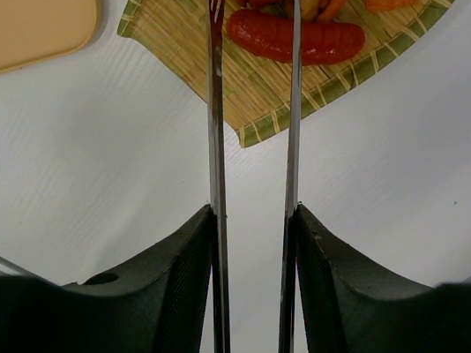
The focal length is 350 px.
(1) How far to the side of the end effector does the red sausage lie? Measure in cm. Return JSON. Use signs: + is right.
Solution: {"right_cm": 5.0}
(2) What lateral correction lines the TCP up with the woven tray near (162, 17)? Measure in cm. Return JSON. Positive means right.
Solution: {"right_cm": -6.4}
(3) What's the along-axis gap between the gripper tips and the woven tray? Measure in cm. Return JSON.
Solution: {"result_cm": 14.6}
